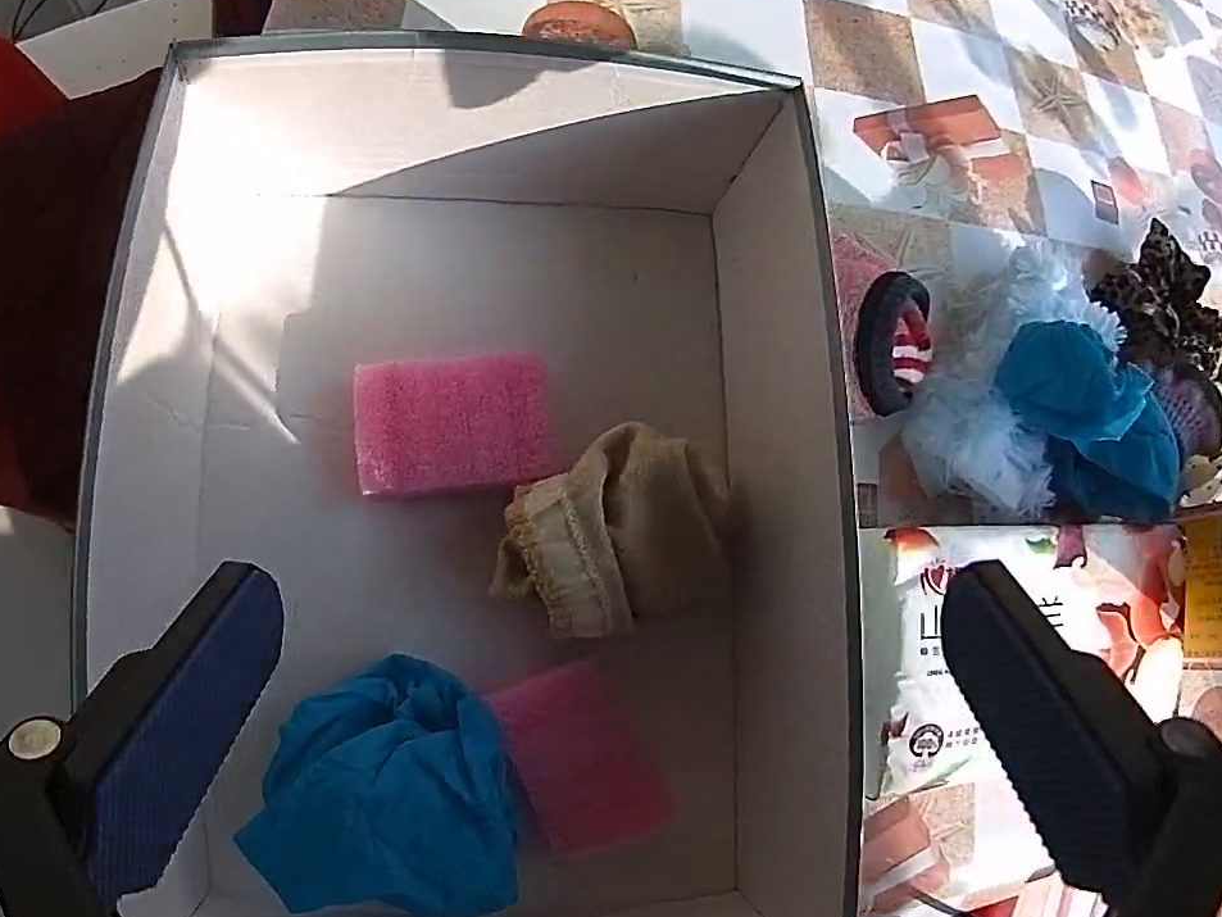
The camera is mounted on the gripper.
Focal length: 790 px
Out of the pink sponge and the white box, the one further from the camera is the pink sponge.
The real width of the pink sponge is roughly 4.7 cm.
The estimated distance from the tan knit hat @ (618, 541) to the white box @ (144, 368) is 15.4 cm.
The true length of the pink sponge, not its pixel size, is 6.7 cm.
